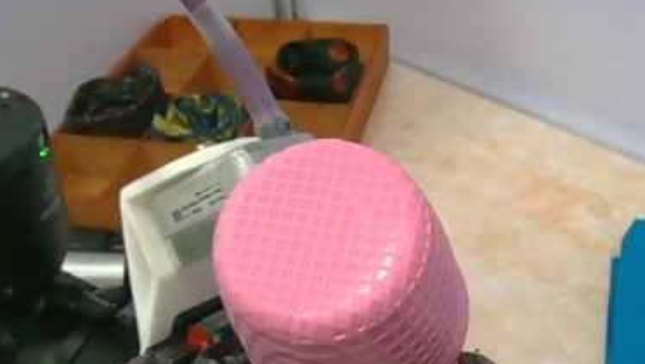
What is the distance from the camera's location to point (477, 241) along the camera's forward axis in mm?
597

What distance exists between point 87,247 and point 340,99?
10.33 inches

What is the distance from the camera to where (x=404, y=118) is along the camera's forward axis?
2.483ft

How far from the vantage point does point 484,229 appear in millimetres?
610

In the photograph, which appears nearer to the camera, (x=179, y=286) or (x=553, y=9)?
(x=179, y=286)

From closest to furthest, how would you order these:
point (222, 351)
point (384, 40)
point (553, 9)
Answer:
point (222, 351), point (553, 9), point (384, 40)

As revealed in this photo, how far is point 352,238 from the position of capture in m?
0.116

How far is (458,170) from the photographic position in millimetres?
680

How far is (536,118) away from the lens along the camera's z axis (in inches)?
29.17

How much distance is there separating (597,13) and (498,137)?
5.48 inches

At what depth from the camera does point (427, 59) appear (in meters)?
0.864

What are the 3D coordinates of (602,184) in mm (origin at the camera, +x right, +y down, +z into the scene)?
(244, 3, 651)

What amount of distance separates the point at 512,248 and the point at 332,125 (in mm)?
205

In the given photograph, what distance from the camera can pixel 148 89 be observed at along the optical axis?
686 millimetres

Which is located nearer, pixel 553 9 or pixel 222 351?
pixel 222 351

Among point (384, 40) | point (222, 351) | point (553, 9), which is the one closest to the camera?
point (222, 351)

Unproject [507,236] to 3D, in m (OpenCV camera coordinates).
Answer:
(0.149, 0.045, 0.600)

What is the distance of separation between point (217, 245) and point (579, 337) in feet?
1.454

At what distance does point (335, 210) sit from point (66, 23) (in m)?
0.747

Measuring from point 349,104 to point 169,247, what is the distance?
1.610 ft

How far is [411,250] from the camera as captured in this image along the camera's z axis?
115mm

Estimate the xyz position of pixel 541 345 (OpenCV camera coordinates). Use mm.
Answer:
(151, 113, 503)
